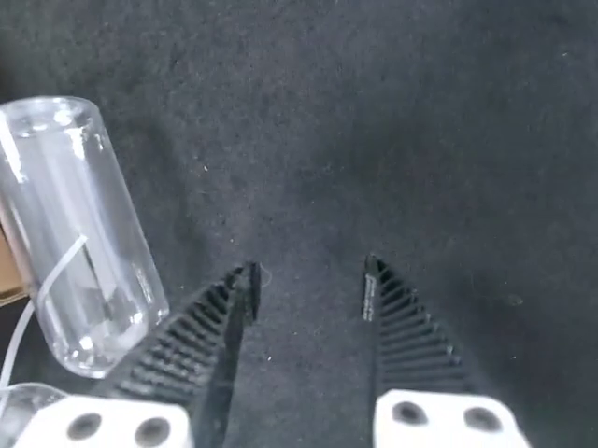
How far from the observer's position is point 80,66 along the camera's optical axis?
0.169m

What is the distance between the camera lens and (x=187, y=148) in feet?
0.557

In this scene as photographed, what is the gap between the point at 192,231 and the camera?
17.1 cm

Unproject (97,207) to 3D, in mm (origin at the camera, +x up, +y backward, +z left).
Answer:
(4, -154, 71)

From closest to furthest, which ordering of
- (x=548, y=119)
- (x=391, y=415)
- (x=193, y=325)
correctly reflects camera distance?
1. (x=391, y=415)
2. (x=193, y=325)
3. (x=548, y=119)

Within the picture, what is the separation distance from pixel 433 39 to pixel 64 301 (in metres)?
0.166

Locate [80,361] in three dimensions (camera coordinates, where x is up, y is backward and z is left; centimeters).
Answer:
(-4.9, -14.8, 7.4)

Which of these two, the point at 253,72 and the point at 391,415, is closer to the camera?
the point at 391,415

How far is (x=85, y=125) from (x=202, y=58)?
5.1 cm

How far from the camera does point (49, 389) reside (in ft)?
0.560

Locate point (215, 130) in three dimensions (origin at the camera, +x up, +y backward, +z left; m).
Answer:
(0.036, -0.169, 0.031)

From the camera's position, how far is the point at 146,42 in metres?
0.168

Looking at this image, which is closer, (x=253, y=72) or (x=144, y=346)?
(x=144, y=346)

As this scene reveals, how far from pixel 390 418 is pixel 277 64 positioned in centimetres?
13.5

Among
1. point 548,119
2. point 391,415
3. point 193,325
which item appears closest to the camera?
point 391,415

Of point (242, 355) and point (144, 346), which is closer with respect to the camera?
point (144, 346)

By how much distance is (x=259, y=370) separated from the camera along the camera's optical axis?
174 mm

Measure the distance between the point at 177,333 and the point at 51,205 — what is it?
80 mm

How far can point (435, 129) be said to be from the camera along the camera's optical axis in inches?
6.52

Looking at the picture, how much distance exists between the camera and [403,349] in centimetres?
9.4

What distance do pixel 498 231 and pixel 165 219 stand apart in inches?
5.22

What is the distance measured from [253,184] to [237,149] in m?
0.015

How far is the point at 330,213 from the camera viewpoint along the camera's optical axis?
0.169 meters
